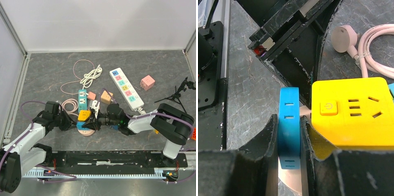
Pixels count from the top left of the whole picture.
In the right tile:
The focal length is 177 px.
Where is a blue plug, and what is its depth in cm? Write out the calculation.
Position in the image: (289, 100)
Endpoints: (289, 87), (289, 169)
Size in the image = 169 − 87 = 82 px
Physical size ≈ 6.4 cm
Depth = focal length × physical size ÷ size in the image = 177 × 6.4 ÷ 82 = 13.8 cm
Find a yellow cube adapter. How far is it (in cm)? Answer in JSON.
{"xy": [353, 110], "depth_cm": 12.5}
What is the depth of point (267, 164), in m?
0.07
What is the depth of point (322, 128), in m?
0.12
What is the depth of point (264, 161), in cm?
6.0
